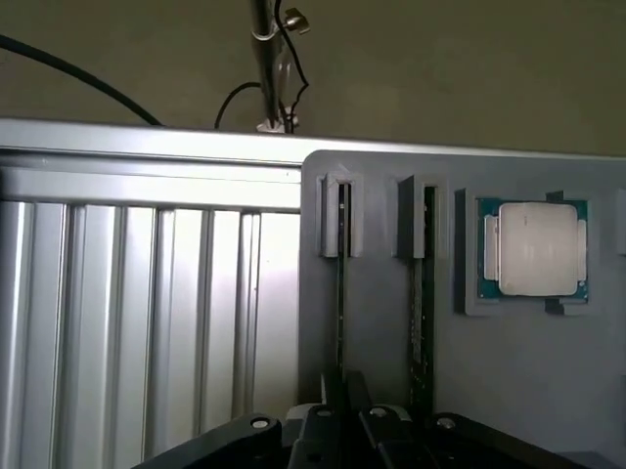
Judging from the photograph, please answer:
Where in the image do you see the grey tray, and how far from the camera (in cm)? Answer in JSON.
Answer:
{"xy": [380, 333], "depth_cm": 17.5}

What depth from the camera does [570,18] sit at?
1.12 m

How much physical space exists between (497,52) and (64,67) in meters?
1.16

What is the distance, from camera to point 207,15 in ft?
3.37

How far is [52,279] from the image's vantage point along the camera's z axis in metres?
0.18

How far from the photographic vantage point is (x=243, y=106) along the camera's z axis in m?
1.01

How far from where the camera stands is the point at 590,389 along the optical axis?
0.18 meters

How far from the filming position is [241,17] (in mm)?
1035

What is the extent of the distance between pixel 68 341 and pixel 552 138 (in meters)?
1.26

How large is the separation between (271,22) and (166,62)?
79.7cm

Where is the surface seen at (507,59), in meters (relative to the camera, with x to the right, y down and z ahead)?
(0.562, -0.519, 1.098)

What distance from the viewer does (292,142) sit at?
0.606ft

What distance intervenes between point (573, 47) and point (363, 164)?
131.0 cm

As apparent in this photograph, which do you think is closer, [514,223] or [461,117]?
[514,223]

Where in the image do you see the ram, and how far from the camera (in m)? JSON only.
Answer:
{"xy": [339, 293], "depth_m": 0.168}

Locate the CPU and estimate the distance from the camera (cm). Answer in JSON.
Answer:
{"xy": [533, 248], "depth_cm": 16.9}

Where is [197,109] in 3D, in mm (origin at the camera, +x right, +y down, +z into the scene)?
(-304, -342, 1012)

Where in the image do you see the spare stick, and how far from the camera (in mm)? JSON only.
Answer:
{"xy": [419, 323], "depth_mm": 165}

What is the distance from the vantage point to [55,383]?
175mm

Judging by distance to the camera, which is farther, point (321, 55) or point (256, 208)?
point (321, 55)
